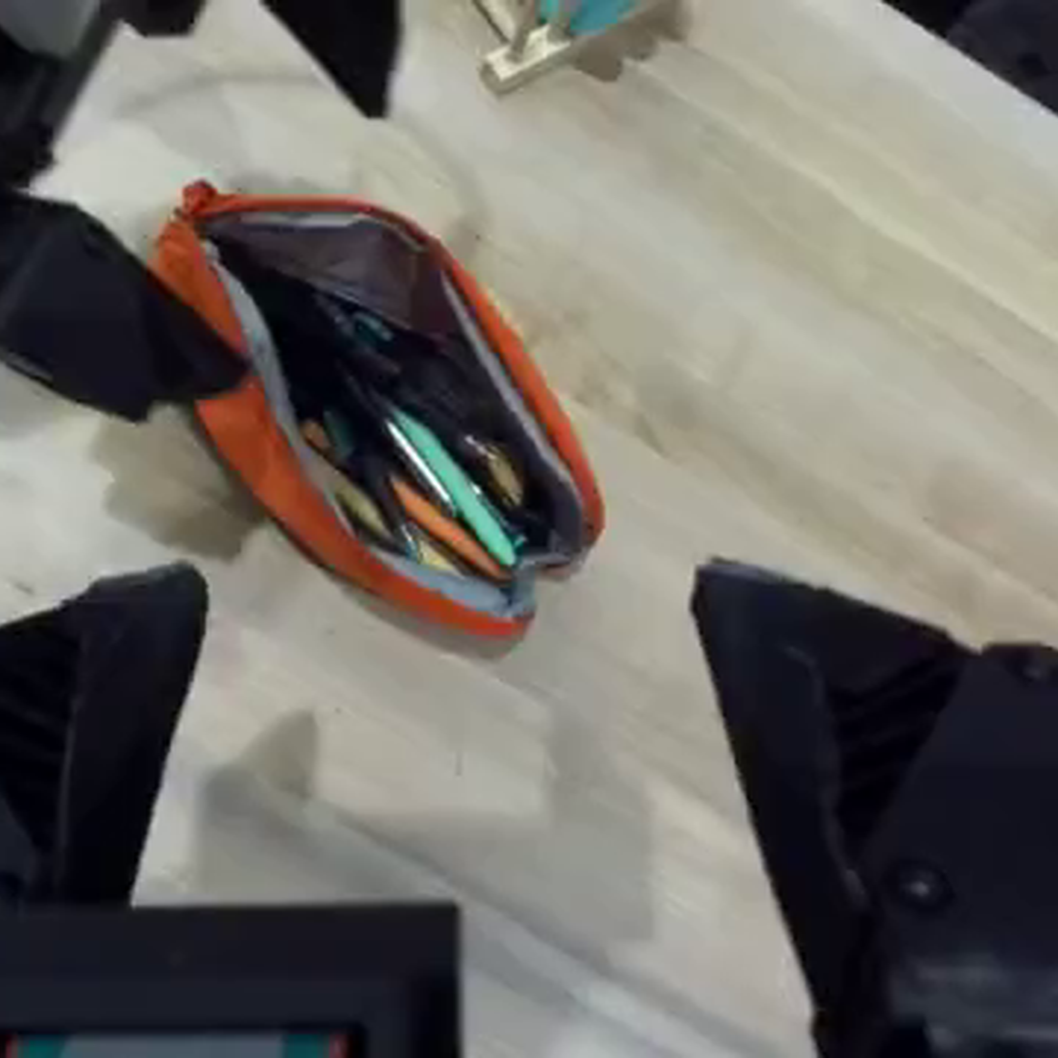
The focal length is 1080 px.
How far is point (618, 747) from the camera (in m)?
0.489
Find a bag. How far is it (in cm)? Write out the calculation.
Location: (386, 427)
Endpoints: (187, 191), (535, 578)
Apparent span = √((535 - 187)² + (578 - 191)²) = 520 px
True span ≈ 21.3 cm
Depth = focal length · true span / apparent span = 1080 · 21.3 / 520 = 44.2 cm
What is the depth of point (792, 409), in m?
0.544
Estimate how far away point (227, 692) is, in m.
0.465
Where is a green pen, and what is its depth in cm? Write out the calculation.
Location: (459, 486)
Endpoints: (391, 407), (516, 560)
Apparent span = √((516 - 391)² + (560 - 407)²) = 198 px
True span ≈ 8.4 cm
Depth = focal length · true span / apparent span = 1080 · 8.4 / 198 = 45.8 cm
